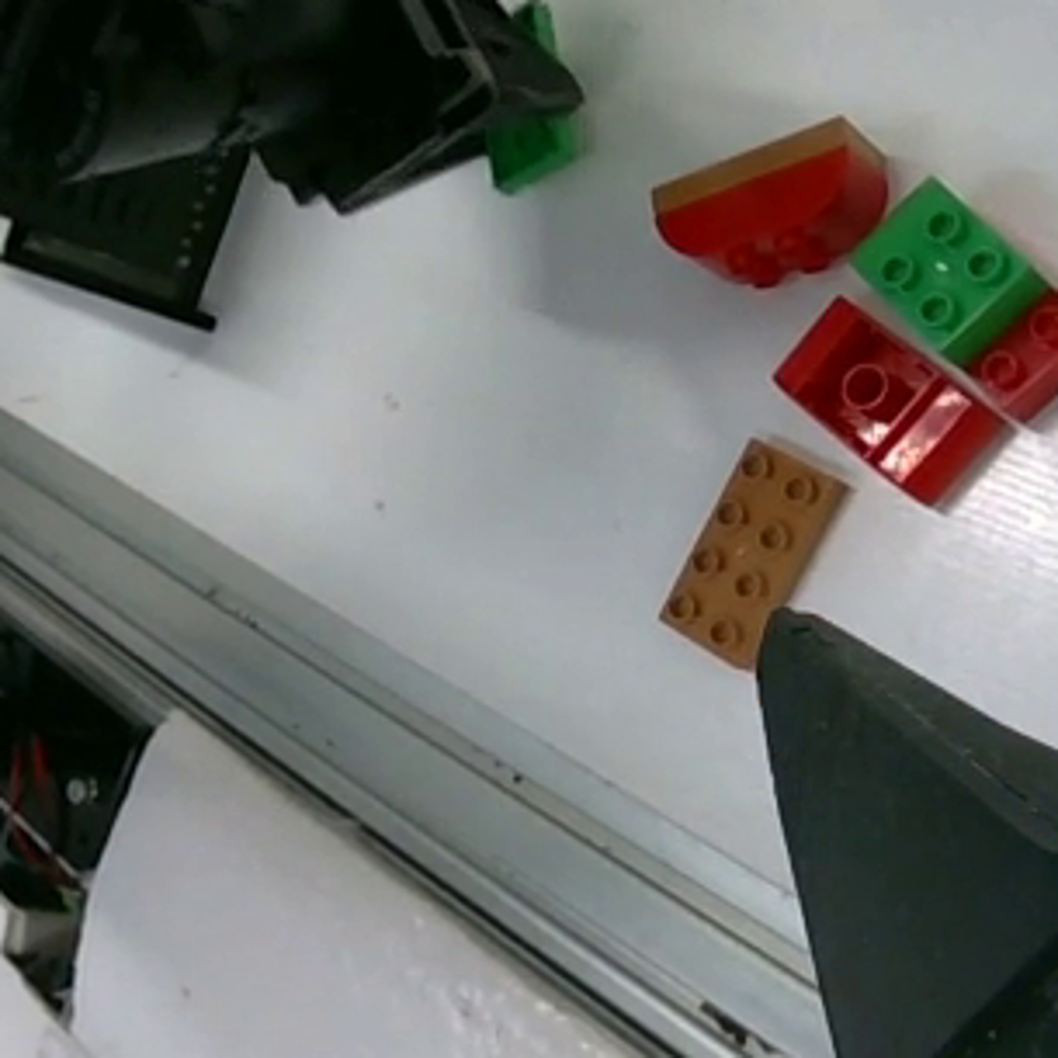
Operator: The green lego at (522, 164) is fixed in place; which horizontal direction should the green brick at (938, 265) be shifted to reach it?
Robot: left
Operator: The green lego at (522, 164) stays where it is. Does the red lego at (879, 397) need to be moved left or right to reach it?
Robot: left
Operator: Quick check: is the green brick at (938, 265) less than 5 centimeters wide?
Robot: Yes
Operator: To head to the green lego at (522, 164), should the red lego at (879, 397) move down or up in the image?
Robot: up
